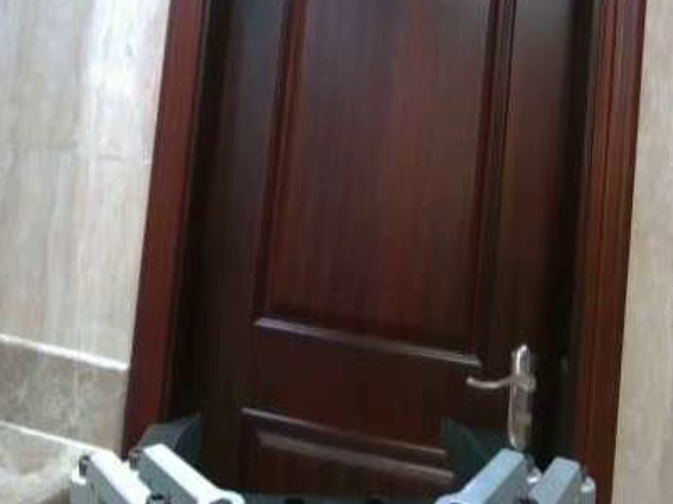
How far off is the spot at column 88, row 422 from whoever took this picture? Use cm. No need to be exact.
The spot at column 88, row 422 sits about 91 centimeters away.

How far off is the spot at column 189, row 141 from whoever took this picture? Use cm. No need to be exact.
The spot at column 189, row 141 sits about 95 centimeters away.

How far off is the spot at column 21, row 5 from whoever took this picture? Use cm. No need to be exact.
The spot at column 21, row 5 sits about 101 centimeters away.

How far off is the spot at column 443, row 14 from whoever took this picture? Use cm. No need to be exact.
The spot at column 443, row 14 sits about 104 centimeters away.

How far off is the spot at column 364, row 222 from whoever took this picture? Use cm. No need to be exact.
The spot at column 364, row 222 sits about 102 centimeters away.

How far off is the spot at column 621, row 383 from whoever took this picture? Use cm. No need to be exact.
The spot at column 621, row 383 sits about 88 centimeters away.

